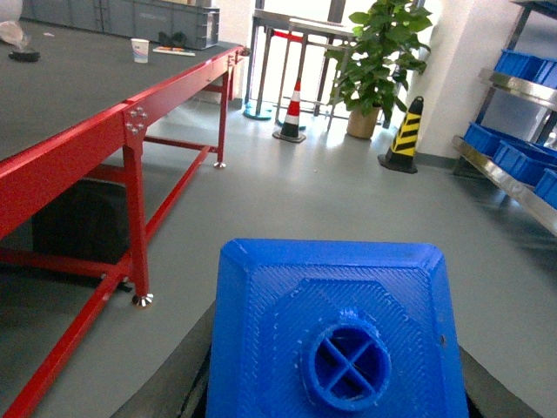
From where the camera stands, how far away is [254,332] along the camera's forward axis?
0.062 meters

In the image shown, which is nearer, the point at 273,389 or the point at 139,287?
the point at 273,389

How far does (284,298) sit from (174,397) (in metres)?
0.026

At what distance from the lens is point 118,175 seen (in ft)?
3.632

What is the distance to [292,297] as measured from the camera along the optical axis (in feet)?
0.209

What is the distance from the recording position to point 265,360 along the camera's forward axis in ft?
0.202

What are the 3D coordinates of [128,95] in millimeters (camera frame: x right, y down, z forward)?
(-466, -361, 1034)

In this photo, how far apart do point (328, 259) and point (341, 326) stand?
0.040 feet

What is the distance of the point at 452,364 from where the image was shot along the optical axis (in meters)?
0.065

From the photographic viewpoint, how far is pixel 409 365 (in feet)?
0.209

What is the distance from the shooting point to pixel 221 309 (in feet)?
0.217

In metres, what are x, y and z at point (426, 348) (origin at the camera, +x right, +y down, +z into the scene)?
(0.026, 0.024, 0.064)

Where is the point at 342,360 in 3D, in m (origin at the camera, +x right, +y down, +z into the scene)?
(0.010, 0.025, 0.062)

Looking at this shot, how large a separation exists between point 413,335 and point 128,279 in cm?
146.5

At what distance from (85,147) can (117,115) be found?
0.163 metres

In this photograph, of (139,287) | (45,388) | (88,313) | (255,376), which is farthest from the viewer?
(139,287)

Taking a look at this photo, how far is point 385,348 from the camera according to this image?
6.3cm

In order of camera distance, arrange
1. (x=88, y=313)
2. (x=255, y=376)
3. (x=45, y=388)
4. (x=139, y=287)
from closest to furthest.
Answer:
1. (x=255, y=376)
2. (x=45, y=388)
3. (x=88, y=313)
4. (x=139, y=287)

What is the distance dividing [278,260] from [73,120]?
91.0 centimetres

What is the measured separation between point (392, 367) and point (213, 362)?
0.107ft

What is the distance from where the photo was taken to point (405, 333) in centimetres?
6.5

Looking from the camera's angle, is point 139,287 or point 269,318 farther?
point 139,287
